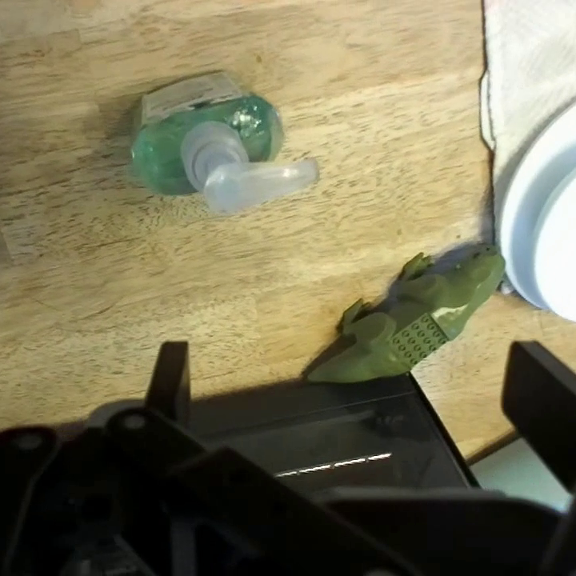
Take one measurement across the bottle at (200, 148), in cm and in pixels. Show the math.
True size: about 7.1 cm
Edge pixels: (134, 171), (280, 121)
Apparent size = sqrt((280 - 134)^2 + (171 - 121)^2) = 154 px
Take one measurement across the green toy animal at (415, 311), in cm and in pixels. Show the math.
True size: about 15.2 cm
Edge pixels: (324, 382), (497, 249)
Apparent size = sqrt((497 - 324)^2 + (382 - 249)^2) = 218 px
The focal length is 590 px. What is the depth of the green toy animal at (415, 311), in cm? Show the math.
Depth = focal length * true size / apparent size = 590 * 15.2 / 218 = 41.1 cm
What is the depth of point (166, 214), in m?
0.389
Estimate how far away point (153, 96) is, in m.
0.321
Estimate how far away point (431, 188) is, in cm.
40.7
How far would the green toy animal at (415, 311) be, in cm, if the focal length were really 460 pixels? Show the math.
Depth = focal length * true size / apparent size = 460 * 15.2 / 218 = 32.1 cm
